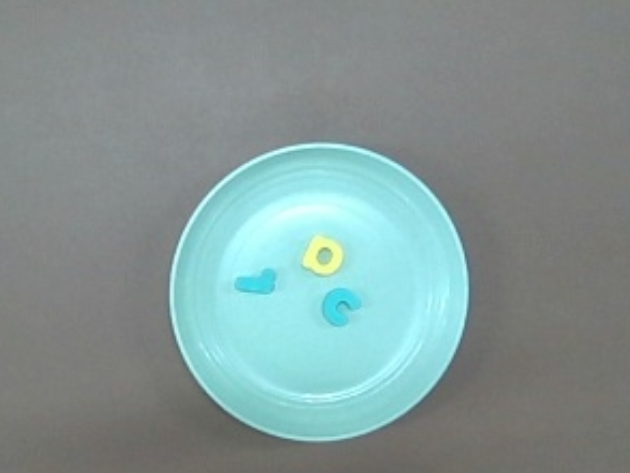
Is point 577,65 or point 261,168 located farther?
point 577,65

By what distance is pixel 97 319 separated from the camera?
0.561 m

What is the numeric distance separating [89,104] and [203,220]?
10.9 centimetres

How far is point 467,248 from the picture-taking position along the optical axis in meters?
0.587

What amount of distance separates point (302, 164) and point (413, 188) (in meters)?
0.075

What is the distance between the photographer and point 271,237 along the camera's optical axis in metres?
0.566

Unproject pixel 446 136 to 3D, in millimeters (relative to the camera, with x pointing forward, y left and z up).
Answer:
(584, -88, 66)

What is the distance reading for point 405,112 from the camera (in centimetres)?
58.1

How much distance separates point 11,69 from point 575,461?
0.475 meters

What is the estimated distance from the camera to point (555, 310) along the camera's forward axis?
1.952 ft

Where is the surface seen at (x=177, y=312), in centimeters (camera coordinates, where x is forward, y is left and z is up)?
(54.4, 9.1, -5.1)

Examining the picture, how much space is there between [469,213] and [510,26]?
126mm

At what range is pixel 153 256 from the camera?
565 millimetres

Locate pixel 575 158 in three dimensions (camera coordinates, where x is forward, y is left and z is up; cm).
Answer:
(59.4, -17.7, 5.2)

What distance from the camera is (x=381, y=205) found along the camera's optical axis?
1.869ft

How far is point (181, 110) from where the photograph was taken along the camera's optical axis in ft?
1.854

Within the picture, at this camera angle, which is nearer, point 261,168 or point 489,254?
point 261,168

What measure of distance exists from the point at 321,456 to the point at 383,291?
4.93 inches

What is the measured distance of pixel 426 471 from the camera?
587 millimetres
